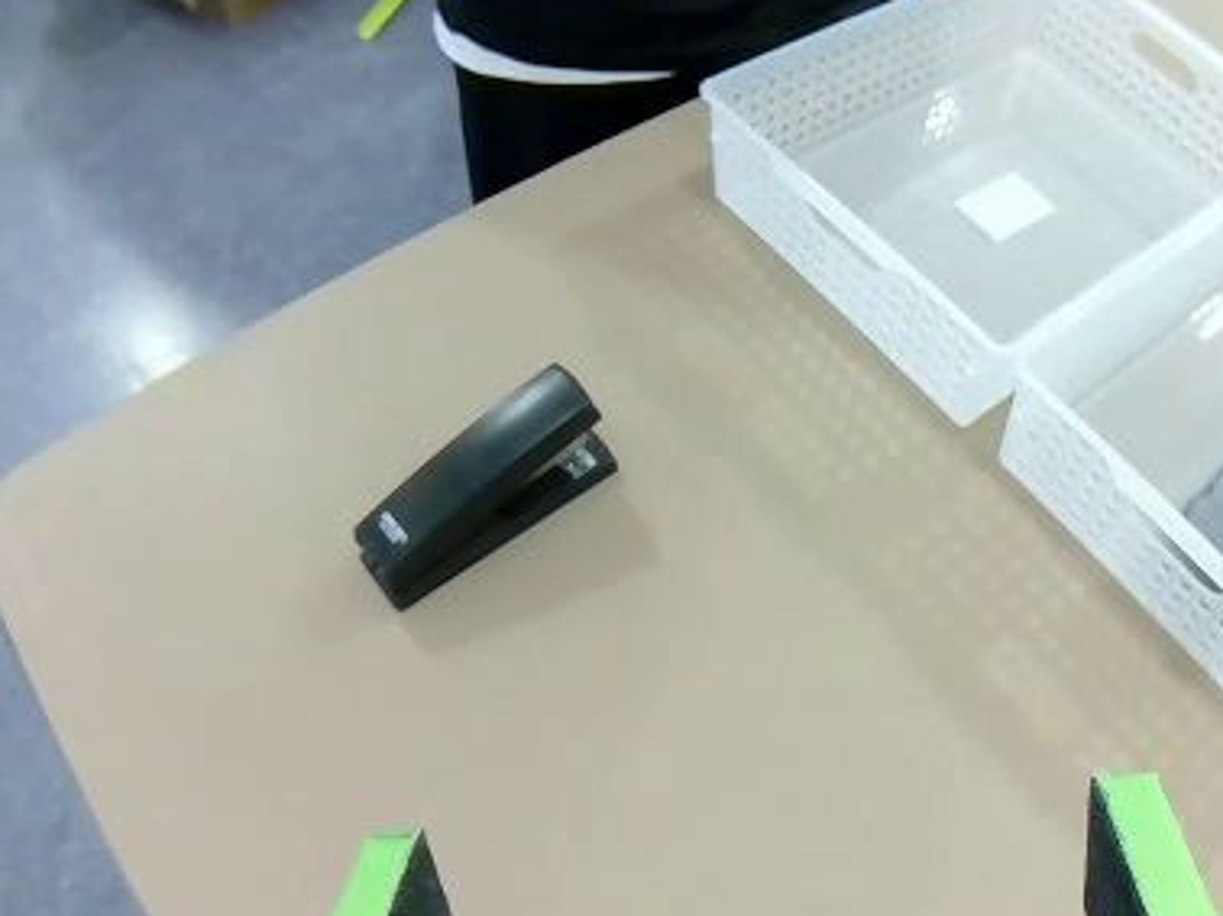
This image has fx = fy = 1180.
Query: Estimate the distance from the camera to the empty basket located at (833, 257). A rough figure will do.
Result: 56 centimeters
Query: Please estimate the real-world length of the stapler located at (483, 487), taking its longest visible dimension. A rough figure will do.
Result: 12 centimeters
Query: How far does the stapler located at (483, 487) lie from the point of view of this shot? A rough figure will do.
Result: 47 centimeters
